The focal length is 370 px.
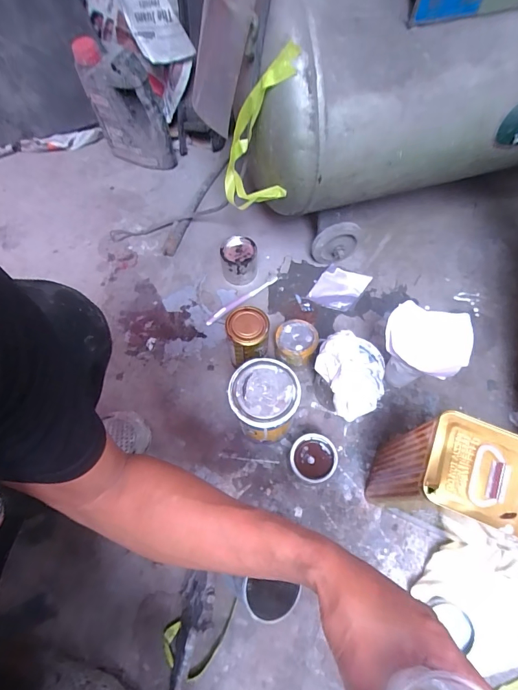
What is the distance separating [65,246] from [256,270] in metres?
0.442

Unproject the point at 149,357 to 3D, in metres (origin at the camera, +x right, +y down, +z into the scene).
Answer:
(-0.218, 0.025, 0.738)

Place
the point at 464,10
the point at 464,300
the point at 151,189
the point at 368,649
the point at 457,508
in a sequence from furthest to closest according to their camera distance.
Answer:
the point at 151,189 > the point at 464,300 > the point at 464,10 > the point at 457,508 > the point at 368,649

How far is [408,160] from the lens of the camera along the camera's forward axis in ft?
1.837

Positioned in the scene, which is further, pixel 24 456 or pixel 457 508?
pixel 457 508

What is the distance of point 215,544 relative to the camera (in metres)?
0.317

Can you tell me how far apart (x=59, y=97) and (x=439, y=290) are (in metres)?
1.038

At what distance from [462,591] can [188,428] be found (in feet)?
1.612

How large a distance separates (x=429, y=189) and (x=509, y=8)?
446mm

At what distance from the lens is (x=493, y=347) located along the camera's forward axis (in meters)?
0.741

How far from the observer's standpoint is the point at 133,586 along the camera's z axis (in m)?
0.570

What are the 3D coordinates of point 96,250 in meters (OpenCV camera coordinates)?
(-0.374, -0.219, 0.858)

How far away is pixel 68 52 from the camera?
0.836 metres

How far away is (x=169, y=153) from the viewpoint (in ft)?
3.116

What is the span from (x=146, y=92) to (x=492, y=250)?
84.2 cm

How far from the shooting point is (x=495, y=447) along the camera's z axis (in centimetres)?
40.6

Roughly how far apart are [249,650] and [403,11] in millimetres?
866

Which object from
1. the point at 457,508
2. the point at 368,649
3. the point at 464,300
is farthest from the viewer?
the point at 464,300

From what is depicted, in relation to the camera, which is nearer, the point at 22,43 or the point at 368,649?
the point at 368,649

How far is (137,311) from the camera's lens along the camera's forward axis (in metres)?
0.782

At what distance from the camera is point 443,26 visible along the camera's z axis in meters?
0.460

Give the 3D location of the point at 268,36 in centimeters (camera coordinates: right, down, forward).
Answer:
(1.2, -39.5, 47.7)

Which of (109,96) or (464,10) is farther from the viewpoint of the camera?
(109,96)
